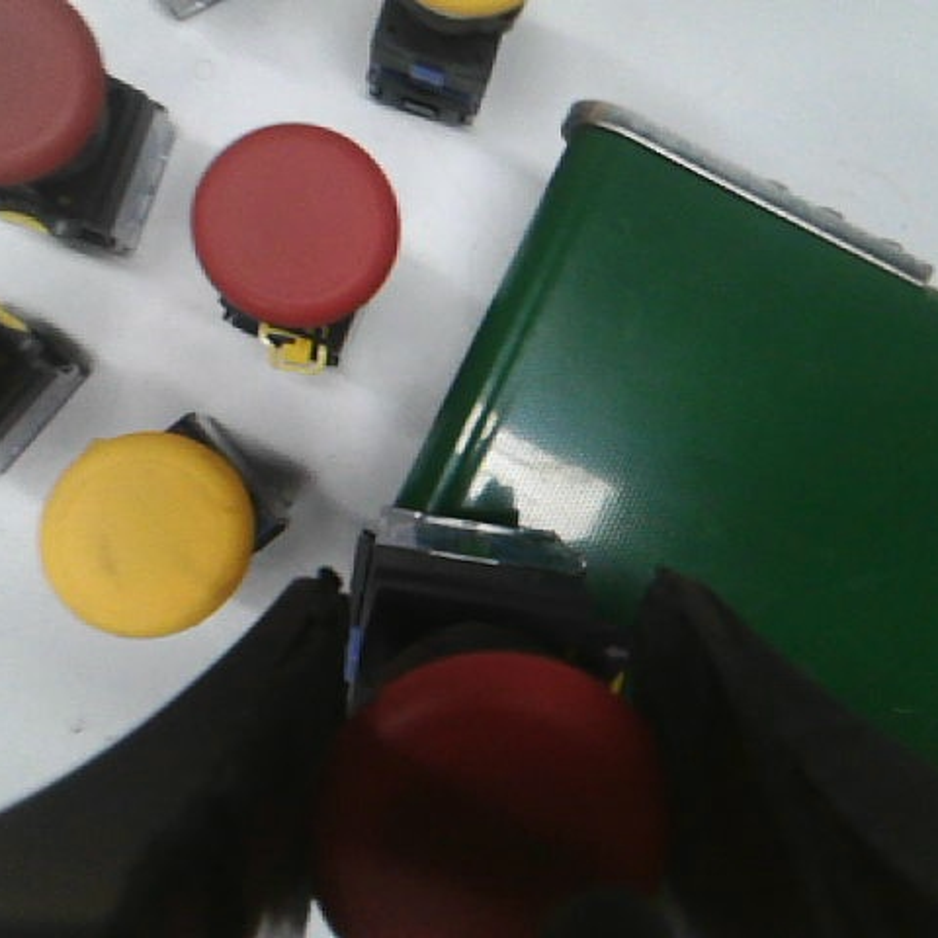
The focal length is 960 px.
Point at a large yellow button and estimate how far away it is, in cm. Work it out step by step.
Location: (147, 526)
Edge pixels: (42, 534), (253, 534)
Size in the image = 253 − 42 = 211 px
Physical size ≈ 3.8 cm
Depth = focal length × physical size ÷ size in the image = 960 × 3.8 ÷ 211 = 17.3 cm
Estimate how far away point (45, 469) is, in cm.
24.5
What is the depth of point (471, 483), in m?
0.19
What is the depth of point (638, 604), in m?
0.19
